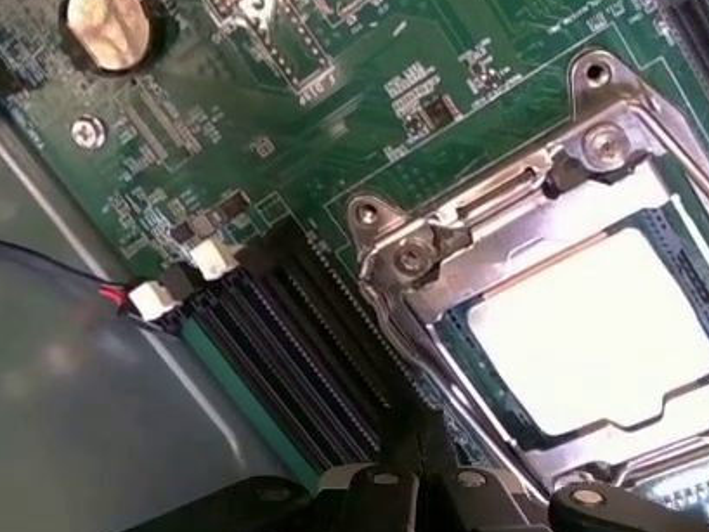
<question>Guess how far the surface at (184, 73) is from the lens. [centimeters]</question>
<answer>Approx. 15.4 cm</answer>
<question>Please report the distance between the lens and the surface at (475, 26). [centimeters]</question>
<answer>Approx. 13.5 cm</answer>
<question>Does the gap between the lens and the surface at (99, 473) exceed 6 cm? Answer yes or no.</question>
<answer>Yes</answer>
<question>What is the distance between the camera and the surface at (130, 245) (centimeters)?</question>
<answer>Approx. 17.6 cm</answer>
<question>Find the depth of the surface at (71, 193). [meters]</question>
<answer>Approx. 0.174 m</answer>
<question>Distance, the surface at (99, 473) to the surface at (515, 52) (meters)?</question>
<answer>Approx. 0.124 m</answer>
